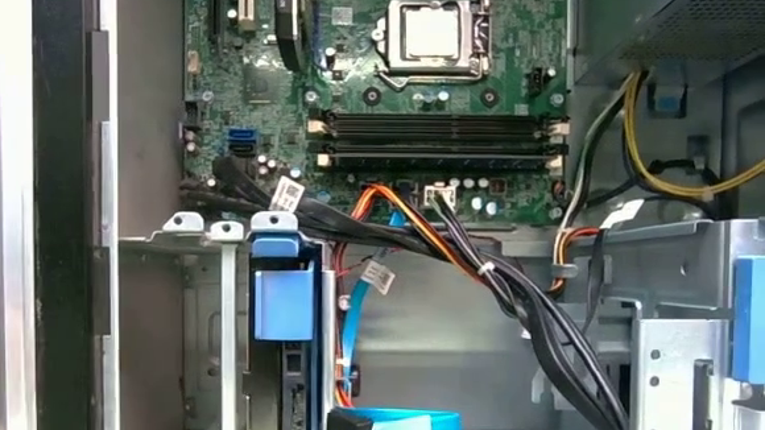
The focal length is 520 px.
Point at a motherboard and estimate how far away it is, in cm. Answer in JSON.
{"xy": [340, 81], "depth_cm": 33.2}
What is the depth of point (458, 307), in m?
0.355
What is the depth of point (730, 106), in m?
0.336
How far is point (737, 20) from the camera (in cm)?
25.7
